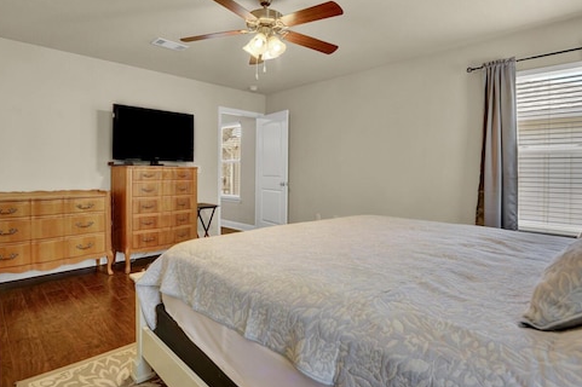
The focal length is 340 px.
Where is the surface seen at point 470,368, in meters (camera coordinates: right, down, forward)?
(0.38, 0.37, 0.78)

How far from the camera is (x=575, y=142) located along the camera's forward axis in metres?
3.16

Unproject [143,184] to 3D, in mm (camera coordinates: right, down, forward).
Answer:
(-1718, -111, 3851)

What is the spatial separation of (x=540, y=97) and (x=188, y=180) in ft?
12.7

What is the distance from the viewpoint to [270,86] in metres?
5.24

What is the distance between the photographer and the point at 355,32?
3.18m

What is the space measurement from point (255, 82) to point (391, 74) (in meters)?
1.95

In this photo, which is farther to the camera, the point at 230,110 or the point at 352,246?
the point at 230,110

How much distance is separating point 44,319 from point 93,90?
2.56 metres

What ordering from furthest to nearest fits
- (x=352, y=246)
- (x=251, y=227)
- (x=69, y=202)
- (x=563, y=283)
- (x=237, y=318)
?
1. (x=251, y=227)
2. (x=69, y=202)
3. (x=352, y=246)
4. (x=237, y=318)
5. (x=563, y=283)

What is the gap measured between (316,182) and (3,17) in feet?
13.1

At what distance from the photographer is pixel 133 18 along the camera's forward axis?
280 cm

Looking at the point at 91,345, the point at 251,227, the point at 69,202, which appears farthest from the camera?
the point at 251,227

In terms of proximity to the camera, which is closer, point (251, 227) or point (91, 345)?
point (91, 345)

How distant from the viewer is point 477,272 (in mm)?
1428

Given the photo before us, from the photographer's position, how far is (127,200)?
3728mm

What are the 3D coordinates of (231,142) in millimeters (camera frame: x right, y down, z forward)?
(-1251, -1084, 6970)

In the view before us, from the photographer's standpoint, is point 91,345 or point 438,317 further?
point 91,345

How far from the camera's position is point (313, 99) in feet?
16.7

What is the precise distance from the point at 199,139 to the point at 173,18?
2251mm

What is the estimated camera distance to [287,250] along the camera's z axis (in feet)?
5.57

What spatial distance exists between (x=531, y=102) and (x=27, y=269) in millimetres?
5027

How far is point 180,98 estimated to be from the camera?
4644 mm
